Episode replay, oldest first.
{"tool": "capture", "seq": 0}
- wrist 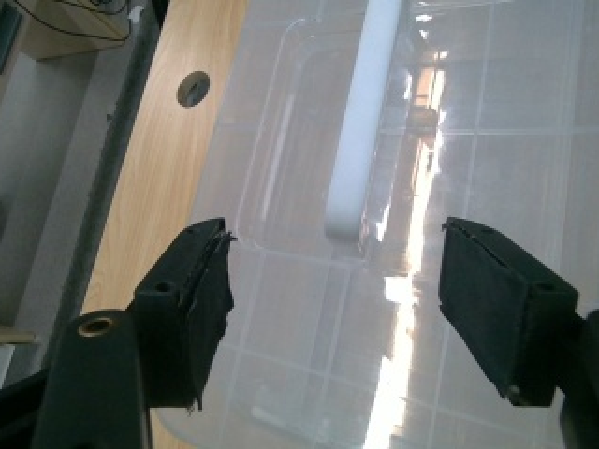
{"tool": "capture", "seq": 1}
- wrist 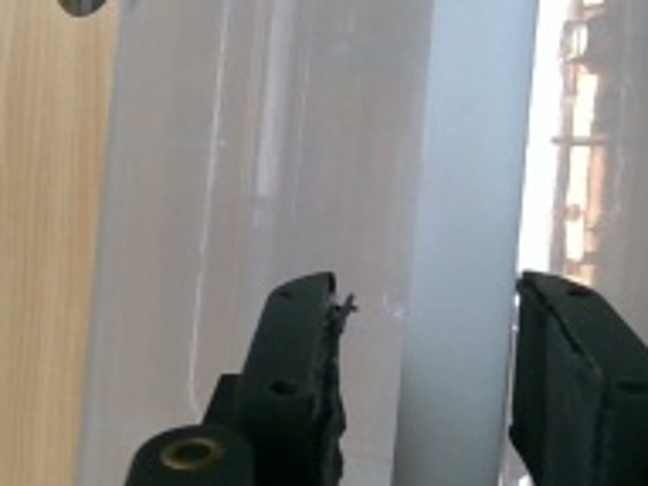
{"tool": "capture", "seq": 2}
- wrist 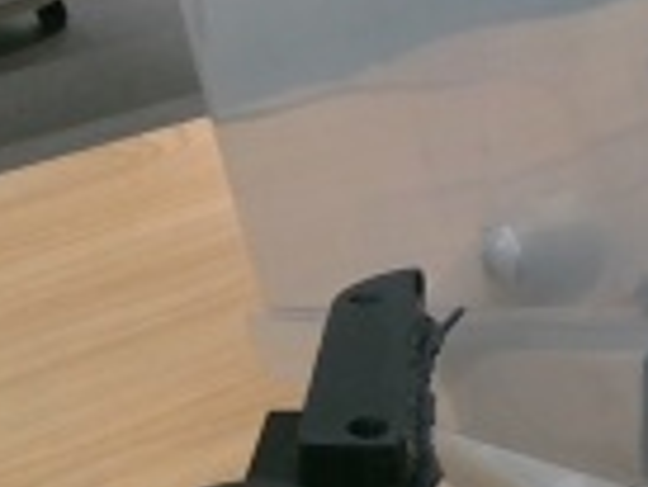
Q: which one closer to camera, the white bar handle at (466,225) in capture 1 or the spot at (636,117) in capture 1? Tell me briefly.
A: Should be the white bar handle at (466,225) in capture 1.
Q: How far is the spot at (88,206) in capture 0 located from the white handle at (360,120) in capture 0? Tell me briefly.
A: It comes to 144.0 cm.
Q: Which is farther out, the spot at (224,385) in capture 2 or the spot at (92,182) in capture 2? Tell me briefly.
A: It's the spot at (92,182) in capture 2.
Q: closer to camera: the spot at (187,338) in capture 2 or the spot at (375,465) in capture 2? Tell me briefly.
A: The spot at (375,465) in capture 2 is nearer.
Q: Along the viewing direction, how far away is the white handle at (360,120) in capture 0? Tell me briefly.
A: That's 13.9 cm.
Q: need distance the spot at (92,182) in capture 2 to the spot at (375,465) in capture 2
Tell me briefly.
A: Around 40.5 cm.
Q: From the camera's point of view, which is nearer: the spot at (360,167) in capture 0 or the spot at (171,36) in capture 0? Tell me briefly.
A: Closer: the spot at (360,167) in capture 0
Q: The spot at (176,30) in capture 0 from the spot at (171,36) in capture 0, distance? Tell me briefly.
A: Roughly 1.1 cm.
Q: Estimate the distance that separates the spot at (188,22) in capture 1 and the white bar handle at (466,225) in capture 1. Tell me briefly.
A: Estimated: 34.9 cm.
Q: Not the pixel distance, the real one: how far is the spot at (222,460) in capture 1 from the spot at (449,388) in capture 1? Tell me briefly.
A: It comes to 2.3 cm.
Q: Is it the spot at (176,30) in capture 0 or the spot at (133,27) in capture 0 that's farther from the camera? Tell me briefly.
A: The more distant is the spot at (133,27) in capture 0.
